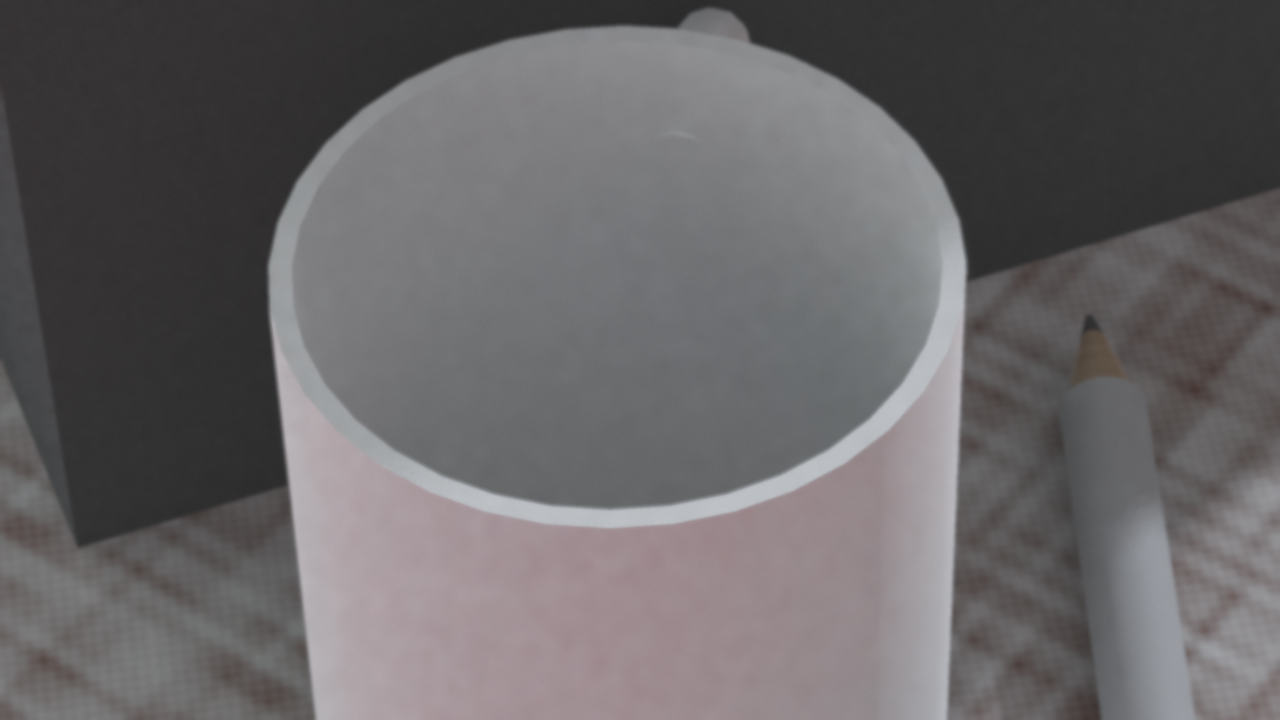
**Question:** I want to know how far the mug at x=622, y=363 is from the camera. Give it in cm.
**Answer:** 69.9

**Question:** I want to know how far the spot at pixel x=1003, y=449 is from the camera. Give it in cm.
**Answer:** 74.2

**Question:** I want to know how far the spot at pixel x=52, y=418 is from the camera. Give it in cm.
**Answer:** 71.4

